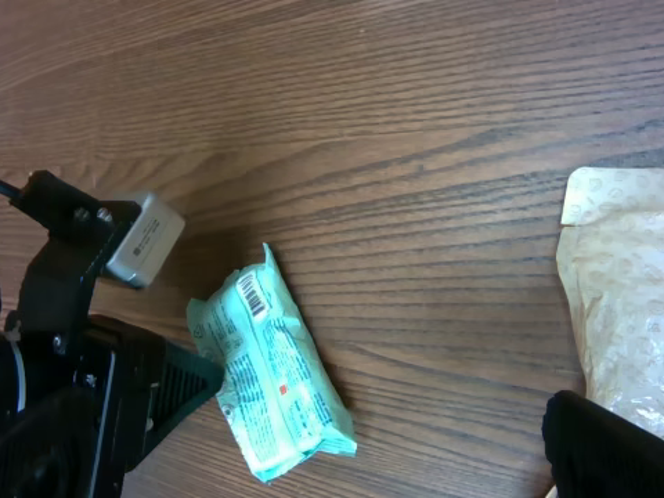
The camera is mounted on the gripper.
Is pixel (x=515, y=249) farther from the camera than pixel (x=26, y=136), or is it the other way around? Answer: pixel (x=26, y=136)
